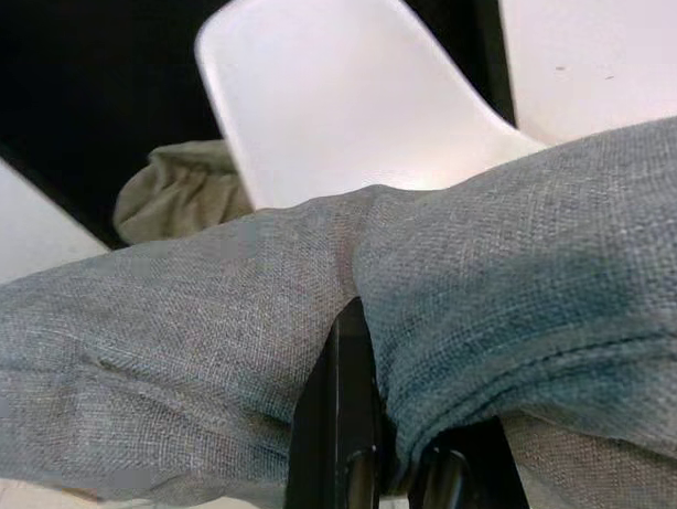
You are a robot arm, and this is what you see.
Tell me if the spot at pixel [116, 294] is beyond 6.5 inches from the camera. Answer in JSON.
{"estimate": false}

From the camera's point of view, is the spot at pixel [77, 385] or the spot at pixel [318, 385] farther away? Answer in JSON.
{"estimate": "spot at pixel [77, 385]"}

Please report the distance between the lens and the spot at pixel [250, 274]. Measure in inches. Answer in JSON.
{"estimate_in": 4}

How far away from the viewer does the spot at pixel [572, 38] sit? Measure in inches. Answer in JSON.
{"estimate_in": 28}

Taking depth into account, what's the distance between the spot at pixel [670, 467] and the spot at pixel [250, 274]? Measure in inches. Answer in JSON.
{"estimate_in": 4}

